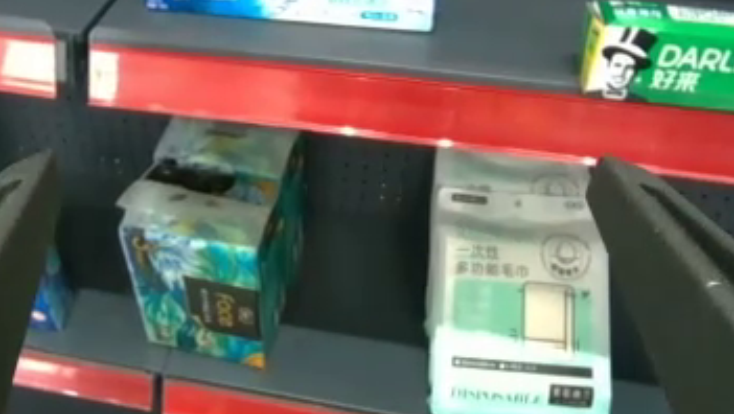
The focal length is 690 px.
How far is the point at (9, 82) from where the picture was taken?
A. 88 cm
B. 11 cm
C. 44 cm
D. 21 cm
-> C.
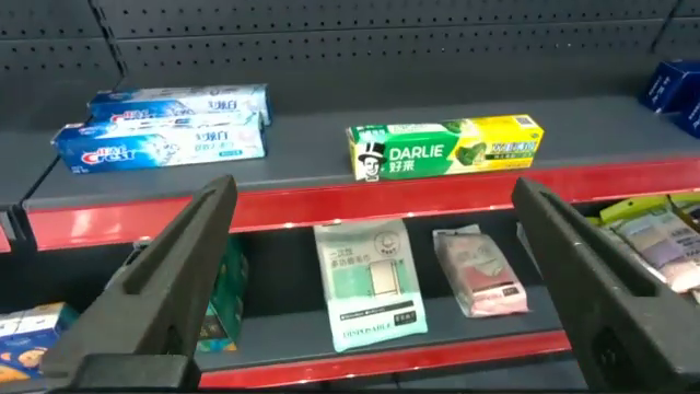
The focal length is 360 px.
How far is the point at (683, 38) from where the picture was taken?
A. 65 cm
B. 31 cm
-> A.
